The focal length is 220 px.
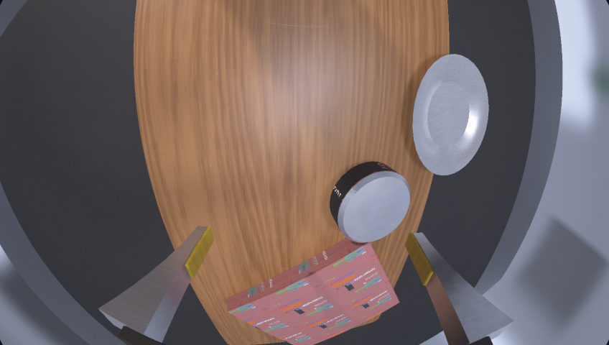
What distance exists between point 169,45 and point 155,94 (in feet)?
0.147

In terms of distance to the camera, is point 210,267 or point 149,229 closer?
point 149,229

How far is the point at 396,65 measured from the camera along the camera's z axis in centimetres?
18.4

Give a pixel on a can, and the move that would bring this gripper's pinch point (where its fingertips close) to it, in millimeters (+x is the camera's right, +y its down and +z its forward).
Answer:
[369, 201], offset (58, -6, 94)

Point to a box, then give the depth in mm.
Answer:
(319,295), 255 mm

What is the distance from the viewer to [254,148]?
0.190m

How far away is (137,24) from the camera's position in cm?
11.9

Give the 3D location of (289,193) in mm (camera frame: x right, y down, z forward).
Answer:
(-15, 21, 215)

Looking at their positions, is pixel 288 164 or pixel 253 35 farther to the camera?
pixel 288 164

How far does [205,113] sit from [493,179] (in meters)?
0.458

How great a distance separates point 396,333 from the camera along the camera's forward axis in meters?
0.476

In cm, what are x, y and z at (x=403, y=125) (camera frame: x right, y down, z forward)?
(10.7, -5.1, 21.2)

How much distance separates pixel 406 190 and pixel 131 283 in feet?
1.300

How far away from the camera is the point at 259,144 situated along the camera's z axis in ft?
0.622

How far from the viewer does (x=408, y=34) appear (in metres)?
0.173

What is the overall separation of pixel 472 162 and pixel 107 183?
48.5 cm

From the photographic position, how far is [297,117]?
0.615 ft

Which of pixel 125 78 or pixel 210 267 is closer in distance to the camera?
pixel 125 78

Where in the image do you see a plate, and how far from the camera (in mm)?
(449, 114), 214 mm

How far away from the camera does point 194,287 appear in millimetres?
244
